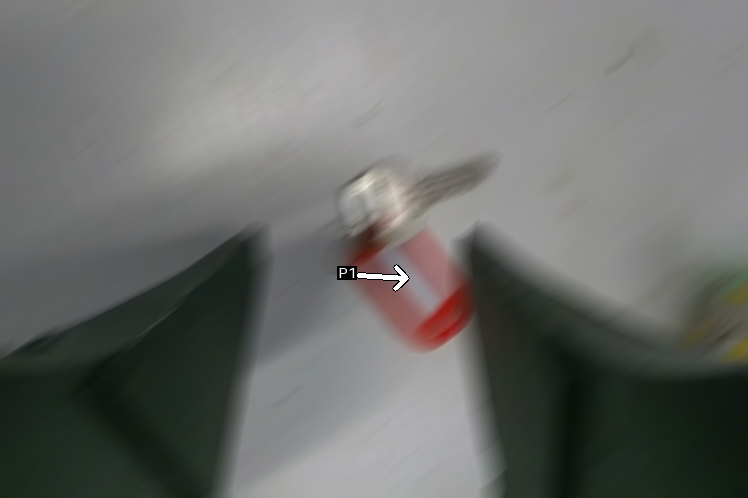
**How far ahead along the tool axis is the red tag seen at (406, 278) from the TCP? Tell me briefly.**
0.6 cm ahead.

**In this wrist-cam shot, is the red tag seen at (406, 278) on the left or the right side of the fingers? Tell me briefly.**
Right, no doubt.

